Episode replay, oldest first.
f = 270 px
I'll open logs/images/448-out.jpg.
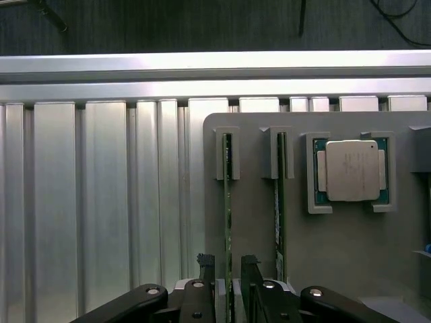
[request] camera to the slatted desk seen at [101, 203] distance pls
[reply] 0.203 m from the camera.
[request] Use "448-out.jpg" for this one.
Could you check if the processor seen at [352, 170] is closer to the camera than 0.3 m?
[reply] Yes
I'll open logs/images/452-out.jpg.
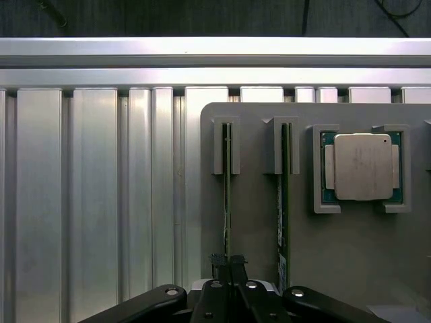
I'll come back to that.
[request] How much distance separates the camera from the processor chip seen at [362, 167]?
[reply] The depth is 0.169 m.
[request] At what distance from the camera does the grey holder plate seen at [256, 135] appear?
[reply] It's 0.182 m away.
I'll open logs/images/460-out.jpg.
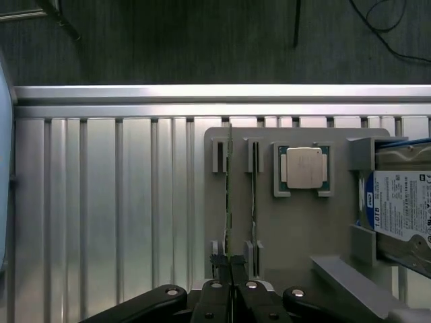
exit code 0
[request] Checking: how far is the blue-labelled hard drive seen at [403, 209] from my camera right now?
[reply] Around 0.220 m.
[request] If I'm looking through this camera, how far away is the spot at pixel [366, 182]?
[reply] Looks like 0.270 m.
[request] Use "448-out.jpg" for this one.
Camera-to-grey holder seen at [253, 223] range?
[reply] Its depth is about 0.196 m.
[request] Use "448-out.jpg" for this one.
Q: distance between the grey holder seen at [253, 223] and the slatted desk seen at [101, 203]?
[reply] roughly 0.116 m
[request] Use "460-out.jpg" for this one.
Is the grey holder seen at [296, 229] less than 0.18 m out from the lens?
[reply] No
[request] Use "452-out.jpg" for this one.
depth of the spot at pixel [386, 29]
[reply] I'd estimate 1.070 m.
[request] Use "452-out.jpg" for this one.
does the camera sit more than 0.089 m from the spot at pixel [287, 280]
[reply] Yes
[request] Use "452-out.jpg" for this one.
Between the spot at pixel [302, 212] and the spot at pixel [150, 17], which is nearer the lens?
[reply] The nearer one is the spot at pixel [302, 212].
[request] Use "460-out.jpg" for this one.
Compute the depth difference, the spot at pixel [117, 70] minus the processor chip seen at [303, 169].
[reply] I'd say 0.842 m.
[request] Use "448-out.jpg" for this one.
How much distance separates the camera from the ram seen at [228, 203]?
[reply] It's about 0.184 m away.
